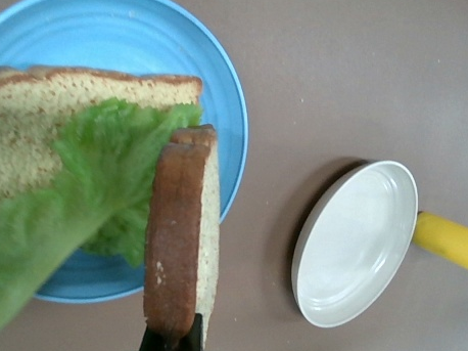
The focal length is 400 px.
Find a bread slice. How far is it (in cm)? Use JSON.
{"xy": [181, 278], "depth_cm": 12.0}
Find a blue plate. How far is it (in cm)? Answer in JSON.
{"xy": [106, 26], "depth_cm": 23.6}
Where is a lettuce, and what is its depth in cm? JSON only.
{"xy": [92, 208], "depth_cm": 20.8}
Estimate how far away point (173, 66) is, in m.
0.268
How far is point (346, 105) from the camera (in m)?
0.391
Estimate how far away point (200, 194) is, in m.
0.120
